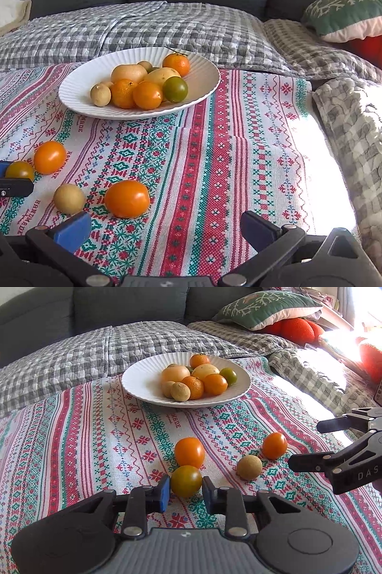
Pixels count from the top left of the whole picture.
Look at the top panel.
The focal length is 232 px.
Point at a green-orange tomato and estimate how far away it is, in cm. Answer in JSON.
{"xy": [19, 170], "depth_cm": 19.6}
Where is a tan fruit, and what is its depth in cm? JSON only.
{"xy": [69, 198], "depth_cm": 17.6}
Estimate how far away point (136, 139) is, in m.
0.243
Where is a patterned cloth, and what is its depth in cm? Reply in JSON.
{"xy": [198, 166], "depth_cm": 21.8}
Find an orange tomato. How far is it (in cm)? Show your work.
Position in the image: (127, 198)
Edges: (126, 180), (126, 218)
Size in pixels = 218 − 180 = 38 px
Physical size ≈ 3.0 cm
Distance = focal length × physical size ÷ size in pixels = 232 × 3.0 ÷ 38 = 18.3 cm
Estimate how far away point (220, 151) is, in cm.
22.2
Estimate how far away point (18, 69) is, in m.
0.456
